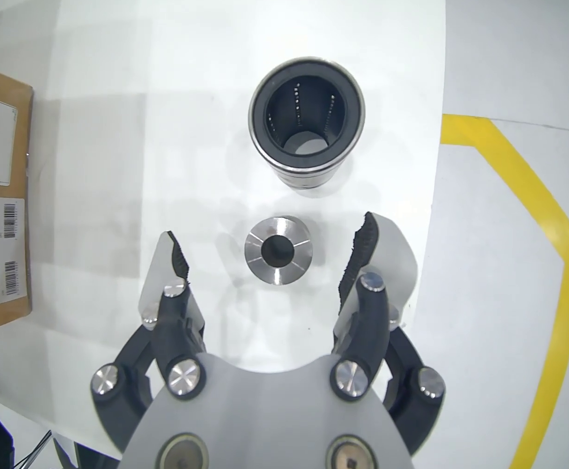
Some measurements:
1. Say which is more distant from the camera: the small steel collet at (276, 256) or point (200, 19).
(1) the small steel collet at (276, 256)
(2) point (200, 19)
(2) point (200, 19)
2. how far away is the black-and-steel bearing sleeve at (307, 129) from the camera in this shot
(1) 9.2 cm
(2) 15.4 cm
(2) 15.4 cm
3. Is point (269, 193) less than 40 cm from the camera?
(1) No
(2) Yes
(2) Yes
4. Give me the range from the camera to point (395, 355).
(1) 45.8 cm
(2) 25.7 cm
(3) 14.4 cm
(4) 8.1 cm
(4) 8.1 cm
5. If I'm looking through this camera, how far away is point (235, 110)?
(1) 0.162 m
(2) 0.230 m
(1) 0.162 m
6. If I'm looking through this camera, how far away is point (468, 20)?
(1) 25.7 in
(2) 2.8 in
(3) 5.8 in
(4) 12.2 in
(1) 25.7 in
